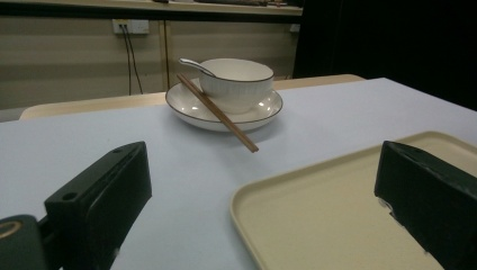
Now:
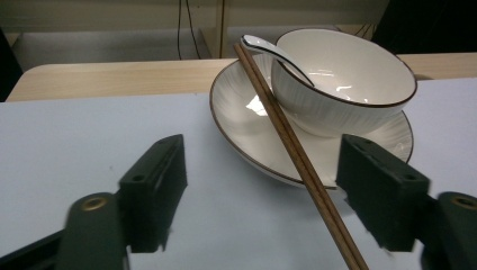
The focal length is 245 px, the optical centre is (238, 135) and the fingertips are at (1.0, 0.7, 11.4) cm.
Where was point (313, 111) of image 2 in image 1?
[222, 91]
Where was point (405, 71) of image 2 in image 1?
[267, 69]
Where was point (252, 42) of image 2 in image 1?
[184, 60]
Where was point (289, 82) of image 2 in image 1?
[207, 80]
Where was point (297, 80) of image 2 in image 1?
[210, 76]
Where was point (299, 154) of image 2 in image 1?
[222, 115]
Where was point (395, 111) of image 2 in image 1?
[267, 87]
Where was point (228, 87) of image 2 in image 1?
[177, 96]
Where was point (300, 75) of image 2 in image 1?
[211, 74]
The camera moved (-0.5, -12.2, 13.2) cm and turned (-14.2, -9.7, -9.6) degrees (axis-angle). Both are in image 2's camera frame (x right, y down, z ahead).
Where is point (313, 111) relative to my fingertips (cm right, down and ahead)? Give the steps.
Match in image 1: (222, 91)
Lens distortion: small
With the camera's turn undone = (222, 91) rotated by (14.2, 9.7, 9.6) degrees = (278, 25)
Disparity in y = 25 - 111 = -86 px
Pixels from centre = 25 - 135 = -110 px
Depth = (focal length * move down - pixels from centre * move ahead) / disparity = (245 * (-12.2) - (-110) * 13.2) / (-86) = (-2989 - (-1452)) / (-86) = -1537 / (-86) = 17.9 cm
Right of the camera = (x - centre x) * depth / focal length = (313 - 238) * 17.9 / 245 = 5.5 cm
Down from the camera = (y - centre y) * depth / focal length = (111 - 135) * 17.9 / 245 = -1.8 cm
Offset = (right, down, depth) - fingertips = (5.5, -1.8, 17.9) - (1.0, 0.7, 11.4) = (4.5, -2.5, 6.5) cm
If I closed now, would that point be between the fingertips? no
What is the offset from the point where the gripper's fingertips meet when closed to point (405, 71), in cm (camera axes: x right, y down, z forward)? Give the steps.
Match in image 1: (267, 69)
Lens distortion: small
With the camera's turn undone = (267, 69) rotated by (14.2, 9.7, 9.6) degrees = (334, 4)
Disparity in x = 334 - 405 = -71 px
Pixels from centre = 334 - 238 = 96 px
Depth = (focal length * move right - pixels from centre * move ahead) / disparity = (245 * (-0.5) - 96 * 13.2) / (-71) = (-122.5 - 1267.2) / (-71) = -1389.7 / (-71) = 19.6 cm
Right of the camera ≈ 13.5 cm
Down from the camera ≈ -5.2 cm
Offset = (right, down, depth) - fingertips = (13.5, -5.2, 19.6) - (1.0, 0.7, 11.4) = (12.5, -5.9, 8.2) cm
If I closed now, would that point be between the fingertips? no
